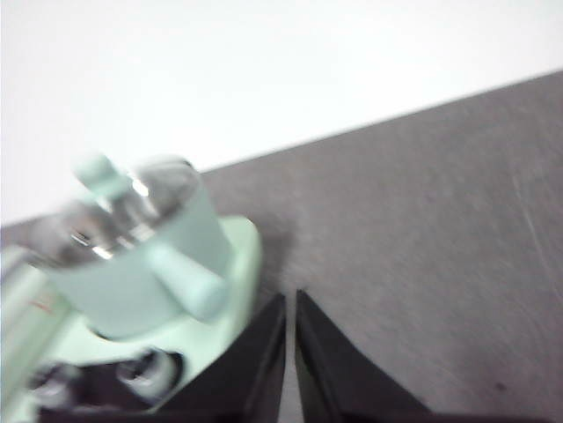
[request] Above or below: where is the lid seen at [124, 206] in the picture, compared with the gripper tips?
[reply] Above
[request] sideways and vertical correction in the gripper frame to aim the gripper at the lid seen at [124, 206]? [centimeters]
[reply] Left by 14.8 centimeters, down by 5.4 centimeters
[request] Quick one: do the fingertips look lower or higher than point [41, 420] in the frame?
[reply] Higher
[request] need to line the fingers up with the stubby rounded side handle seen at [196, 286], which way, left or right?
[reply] Left
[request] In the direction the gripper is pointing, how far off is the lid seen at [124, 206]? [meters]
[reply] About 0.231 meters
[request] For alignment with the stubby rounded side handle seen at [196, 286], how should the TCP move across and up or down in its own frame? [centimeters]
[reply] Left by 6.1 centimeters, down by 6.8 centimeters
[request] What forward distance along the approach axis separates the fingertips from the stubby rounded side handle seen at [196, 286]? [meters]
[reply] About 0.120 meters
